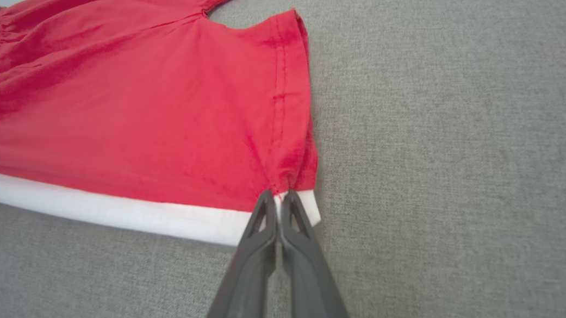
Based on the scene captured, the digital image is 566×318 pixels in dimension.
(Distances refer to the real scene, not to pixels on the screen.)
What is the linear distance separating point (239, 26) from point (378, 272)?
0.188m

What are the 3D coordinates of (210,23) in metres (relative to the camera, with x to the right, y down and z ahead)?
(-0.053, -0.099, 0.197)

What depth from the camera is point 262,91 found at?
151 mm

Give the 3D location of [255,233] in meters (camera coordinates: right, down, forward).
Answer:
(-0.008, 0.023, 0.082)

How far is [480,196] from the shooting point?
109 mm

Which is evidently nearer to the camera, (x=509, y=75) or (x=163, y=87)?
(x=509, y=75)

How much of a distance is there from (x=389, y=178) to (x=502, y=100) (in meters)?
0.070

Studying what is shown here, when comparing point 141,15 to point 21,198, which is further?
point 141,15

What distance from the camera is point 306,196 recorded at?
0.119 m

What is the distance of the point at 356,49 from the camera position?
0.539 ft

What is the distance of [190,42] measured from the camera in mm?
193

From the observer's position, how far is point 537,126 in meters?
0.117

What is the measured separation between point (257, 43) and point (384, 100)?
0.289 ft

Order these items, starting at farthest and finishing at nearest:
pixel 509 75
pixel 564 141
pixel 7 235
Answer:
pixel 7 235 > pixel 509 75 > pixel 564 141

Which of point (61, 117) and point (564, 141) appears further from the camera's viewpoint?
point (61, 117)

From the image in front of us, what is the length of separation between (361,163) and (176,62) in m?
0.142

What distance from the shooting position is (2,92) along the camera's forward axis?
0.197 m

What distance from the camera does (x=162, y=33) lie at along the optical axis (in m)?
0.208

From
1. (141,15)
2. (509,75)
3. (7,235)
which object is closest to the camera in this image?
(509,75)

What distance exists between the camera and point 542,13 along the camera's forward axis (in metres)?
0.155

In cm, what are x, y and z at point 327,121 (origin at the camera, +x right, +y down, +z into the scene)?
(2.3, -1.9, 14.1)

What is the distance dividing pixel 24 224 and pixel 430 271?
8.87 inches
